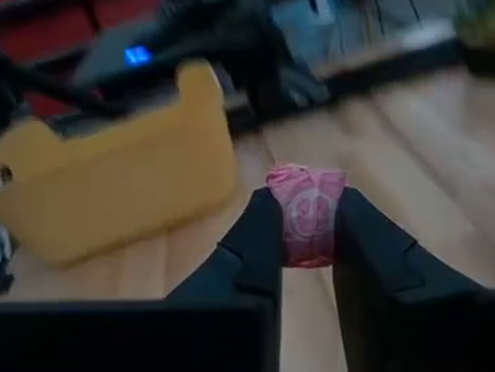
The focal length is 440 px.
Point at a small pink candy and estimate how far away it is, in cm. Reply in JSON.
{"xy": [307, 188], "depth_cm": 10.3}
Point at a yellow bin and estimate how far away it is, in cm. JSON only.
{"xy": [101, 188], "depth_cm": 42.6}
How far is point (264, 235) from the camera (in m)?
0.08
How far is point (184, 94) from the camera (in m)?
0.59
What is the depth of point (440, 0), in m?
3.59
